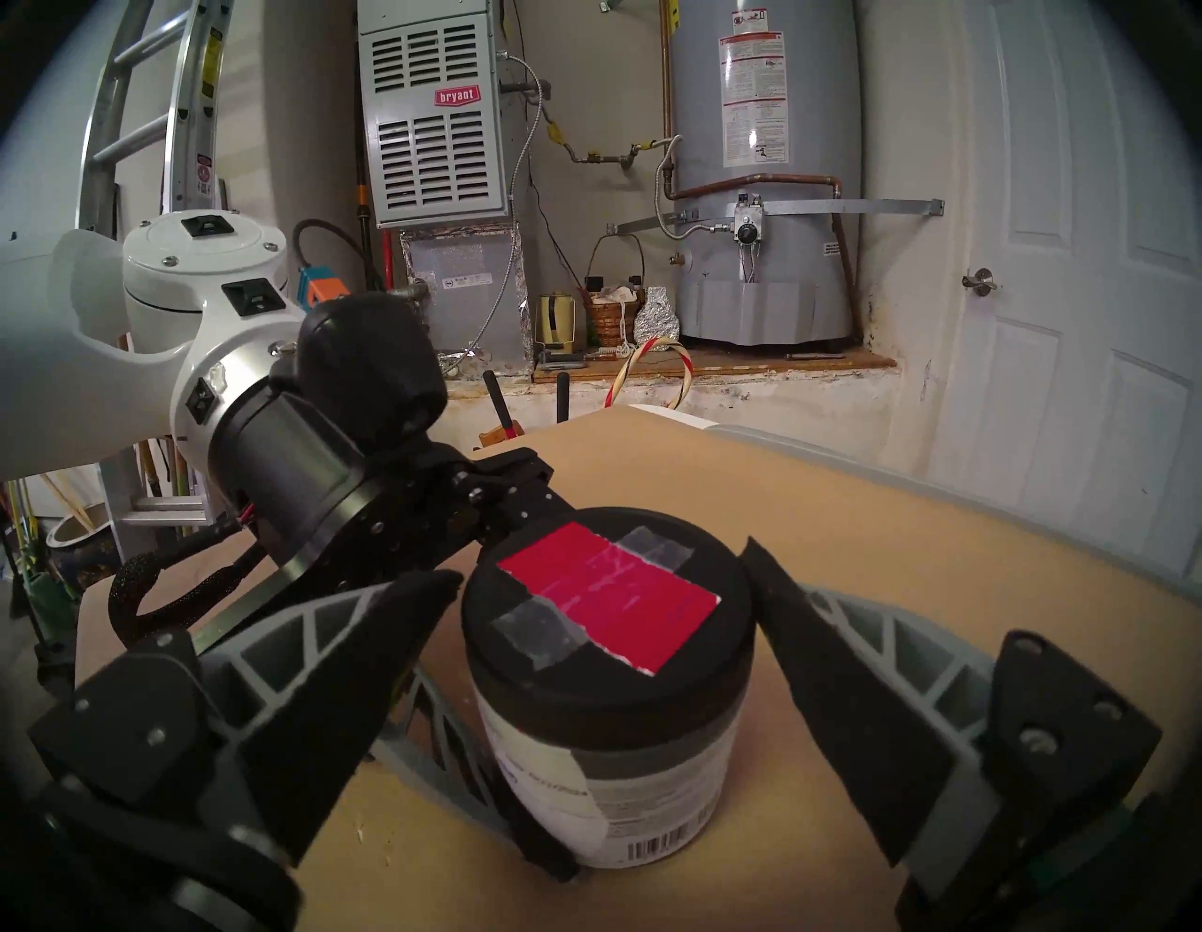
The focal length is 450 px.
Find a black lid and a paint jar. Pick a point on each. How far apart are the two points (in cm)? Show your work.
Black lid: at (590, 700), depth ≈ 8.0 cm
Paint jar: at (611, 629), depth ≈ 9.2 cm
Gap across the image ≈ 1.0 cm
Depth gap = 9.2 − 8.0 = 1.2 cm
Total distance = √(gap across the image² + depth gap²) = √(1.0² + 1.2²) = 1.6 cm
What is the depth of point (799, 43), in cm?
108.4
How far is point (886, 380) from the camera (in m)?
1.342
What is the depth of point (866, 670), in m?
0.066
